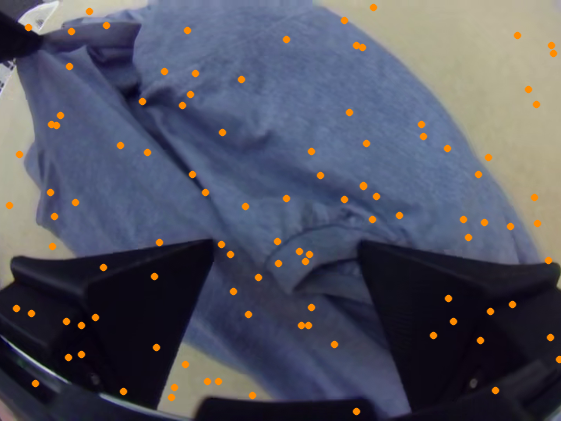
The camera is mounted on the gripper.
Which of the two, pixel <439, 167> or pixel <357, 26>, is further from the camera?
pixel <357, 26>
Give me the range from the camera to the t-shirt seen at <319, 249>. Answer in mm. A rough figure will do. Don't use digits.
one hundred seven millimetres
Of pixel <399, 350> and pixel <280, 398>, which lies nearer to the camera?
pixel <399, 350>
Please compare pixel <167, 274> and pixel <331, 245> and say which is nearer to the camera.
pixel <167, 274>
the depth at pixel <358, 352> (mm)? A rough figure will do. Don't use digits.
one hundred fourteen millimetres
